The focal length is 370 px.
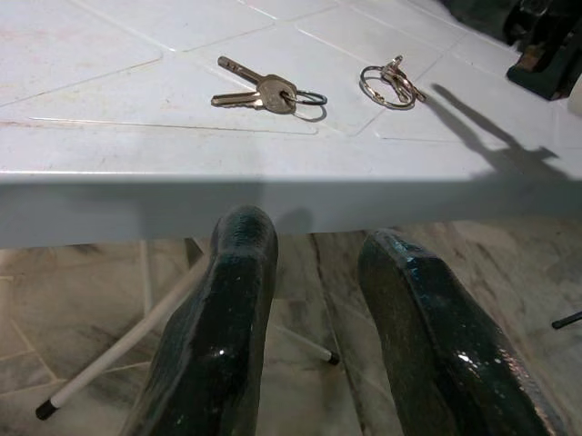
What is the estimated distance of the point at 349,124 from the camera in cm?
20.9

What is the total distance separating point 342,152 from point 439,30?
0.977ft

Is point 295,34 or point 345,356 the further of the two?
point 345,356

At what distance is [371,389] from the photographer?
0.873 meters

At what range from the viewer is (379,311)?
0.291 feet

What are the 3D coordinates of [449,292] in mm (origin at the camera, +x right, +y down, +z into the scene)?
(28, 13, 67)

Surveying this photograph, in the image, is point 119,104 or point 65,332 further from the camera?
point 65,332

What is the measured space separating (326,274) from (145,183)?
0.913 meters

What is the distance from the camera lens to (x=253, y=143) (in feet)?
0.563

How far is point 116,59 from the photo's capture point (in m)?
0.189

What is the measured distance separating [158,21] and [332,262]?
34.92 inches

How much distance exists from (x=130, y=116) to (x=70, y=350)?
2.592 ft

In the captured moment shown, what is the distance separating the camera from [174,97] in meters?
0.180

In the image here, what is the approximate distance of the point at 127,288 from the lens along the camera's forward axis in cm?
85.9

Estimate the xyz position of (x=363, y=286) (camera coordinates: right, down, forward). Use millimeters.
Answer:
(20, 18, 102)

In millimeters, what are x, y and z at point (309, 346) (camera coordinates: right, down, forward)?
(39, 291, 849)

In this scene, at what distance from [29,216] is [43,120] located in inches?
1.56

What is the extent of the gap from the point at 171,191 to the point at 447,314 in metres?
0.117

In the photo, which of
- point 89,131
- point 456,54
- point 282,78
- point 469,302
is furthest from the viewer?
point 456,54

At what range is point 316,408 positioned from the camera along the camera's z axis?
2.695 feet

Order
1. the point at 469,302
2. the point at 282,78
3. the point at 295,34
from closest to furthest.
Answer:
1. the point at 469,302
2. the point at 282,78
3. the point at 295,34

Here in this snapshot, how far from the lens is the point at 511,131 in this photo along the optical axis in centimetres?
26.3

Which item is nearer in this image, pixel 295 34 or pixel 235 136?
pixel 235 136
